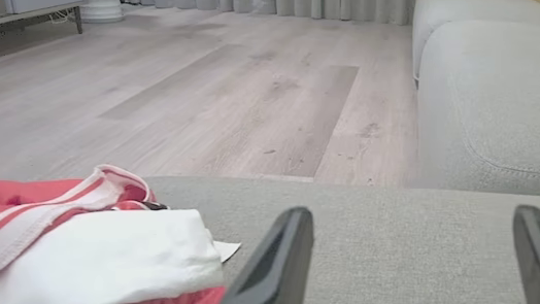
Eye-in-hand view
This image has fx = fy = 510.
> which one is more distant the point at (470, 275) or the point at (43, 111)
The point at (43, 111)
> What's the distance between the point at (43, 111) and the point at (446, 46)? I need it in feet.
4.3 ft
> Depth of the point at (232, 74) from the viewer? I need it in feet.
7.5 ft
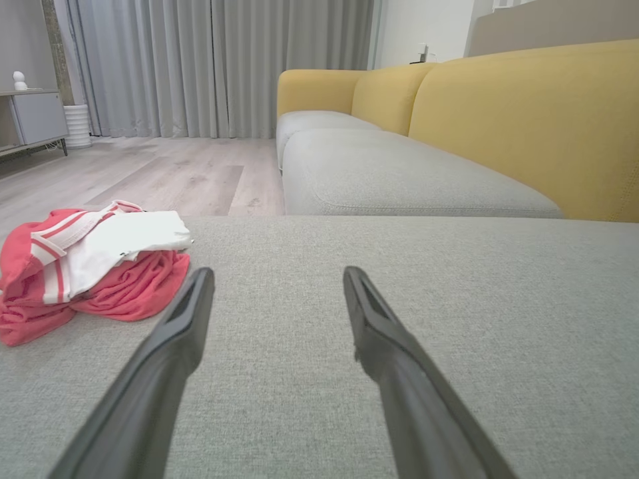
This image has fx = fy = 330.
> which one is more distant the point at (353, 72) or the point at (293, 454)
The point at (353, 72)
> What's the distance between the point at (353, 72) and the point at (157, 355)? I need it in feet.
10.2 ft
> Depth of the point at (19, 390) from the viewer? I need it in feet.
0.6 ft
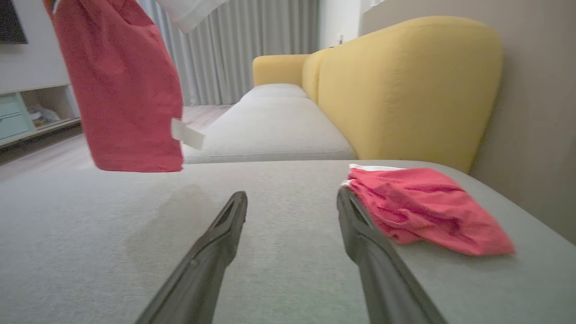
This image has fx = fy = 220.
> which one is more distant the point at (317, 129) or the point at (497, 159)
The point at (317, 129)
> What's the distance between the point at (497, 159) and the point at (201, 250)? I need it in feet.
2.5 ft
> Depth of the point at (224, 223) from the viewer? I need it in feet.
0.3 ft
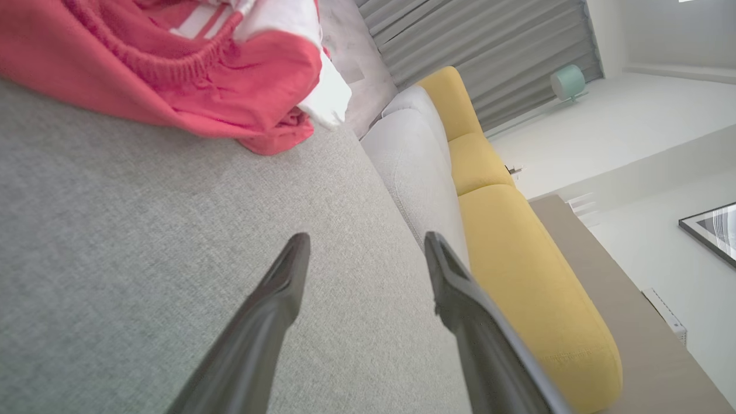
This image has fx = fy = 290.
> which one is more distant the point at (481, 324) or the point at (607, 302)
The point at (607, 302)
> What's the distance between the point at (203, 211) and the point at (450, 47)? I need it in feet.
12.5 ft
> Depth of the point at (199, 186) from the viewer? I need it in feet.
0.5 ft
